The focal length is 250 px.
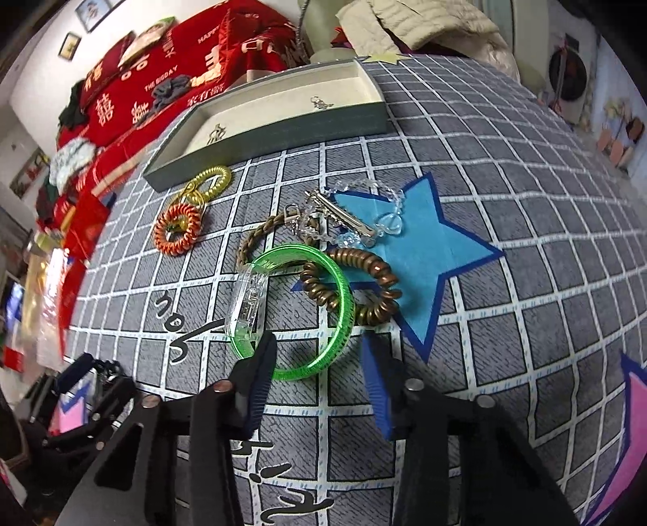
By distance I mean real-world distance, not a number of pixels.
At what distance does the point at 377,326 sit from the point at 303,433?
0.229 feet

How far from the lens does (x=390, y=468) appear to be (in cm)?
9.2

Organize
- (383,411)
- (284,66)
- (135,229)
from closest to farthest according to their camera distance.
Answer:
(383,411) → (135,229) → (284,66)

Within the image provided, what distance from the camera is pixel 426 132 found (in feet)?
0.649

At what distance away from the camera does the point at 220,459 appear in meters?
0.046

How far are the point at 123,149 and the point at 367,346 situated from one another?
5.315 feet

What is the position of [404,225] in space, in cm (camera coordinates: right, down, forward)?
(5.8, -3.3, 15.5)

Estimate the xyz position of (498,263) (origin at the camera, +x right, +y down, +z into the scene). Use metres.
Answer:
(0.114, -0.008, 0.126)

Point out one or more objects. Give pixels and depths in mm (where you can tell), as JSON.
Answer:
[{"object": "green translucent bangle", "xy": [340, 291]}, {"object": "brown coil tie", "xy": [364, 283]}, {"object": "blue star", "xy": [437, 250], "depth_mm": 141}, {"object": "grey tray box", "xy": [283, 125], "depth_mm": 200}]

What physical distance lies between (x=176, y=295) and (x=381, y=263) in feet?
0.511

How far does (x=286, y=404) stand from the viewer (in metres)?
0.121

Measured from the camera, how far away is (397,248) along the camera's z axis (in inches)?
5.85

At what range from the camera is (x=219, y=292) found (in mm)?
165

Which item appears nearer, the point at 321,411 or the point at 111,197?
the point at 321,411

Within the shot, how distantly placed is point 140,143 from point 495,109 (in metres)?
1.484

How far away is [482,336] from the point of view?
4.39 inches

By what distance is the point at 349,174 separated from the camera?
0.189m

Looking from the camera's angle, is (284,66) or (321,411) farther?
(284,66)
